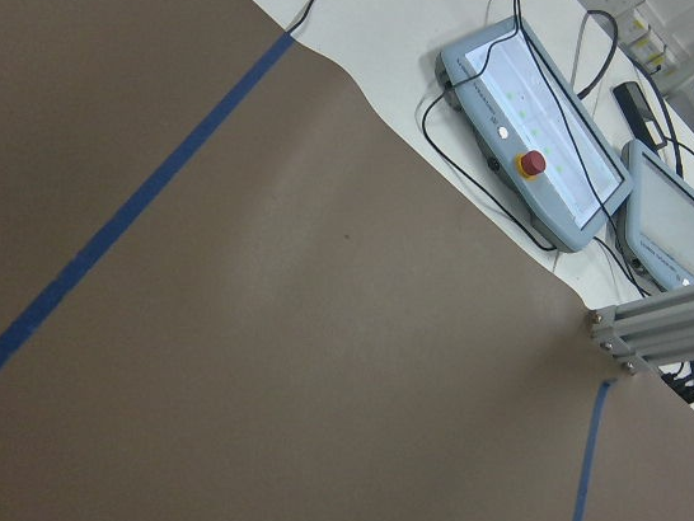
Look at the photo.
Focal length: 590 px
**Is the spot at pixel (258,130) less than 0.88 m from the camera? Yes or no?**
yes

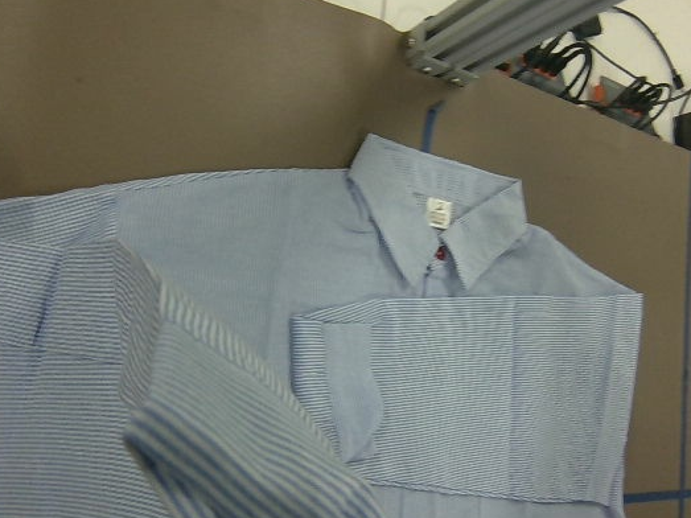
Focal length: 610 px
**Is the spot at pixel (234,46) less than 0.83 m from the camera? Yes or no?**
yes

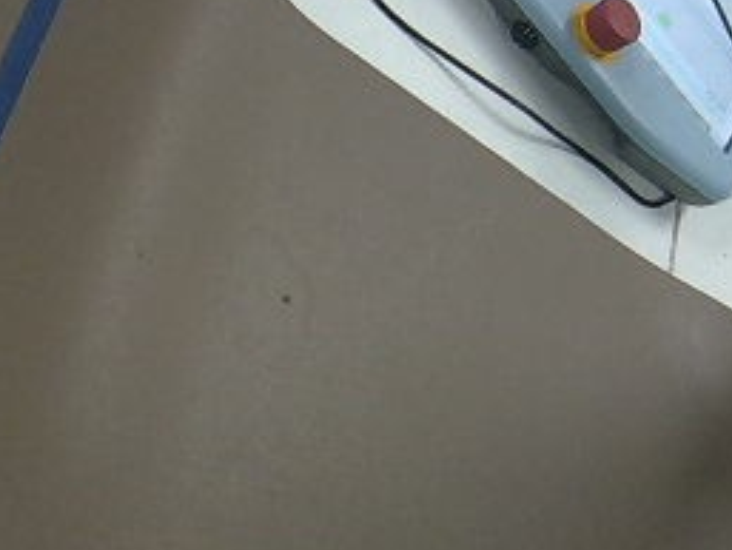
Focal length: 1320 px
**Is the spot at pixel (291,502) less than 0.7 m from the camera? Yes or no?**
yes

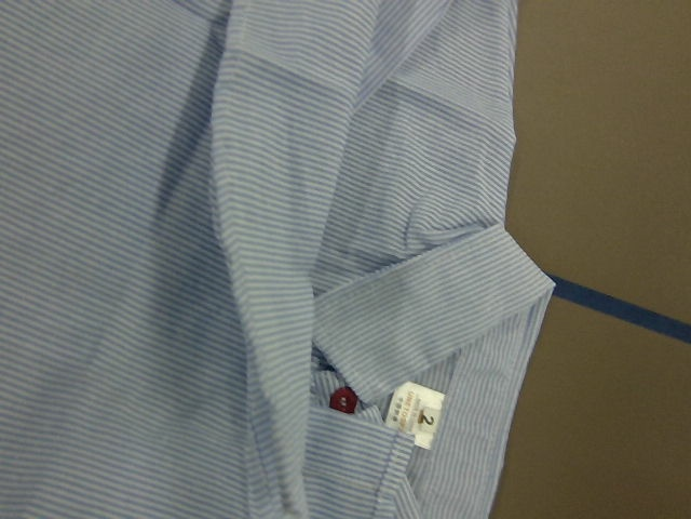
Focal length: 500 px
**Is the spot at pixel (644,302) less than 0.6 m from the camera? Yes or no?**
yes

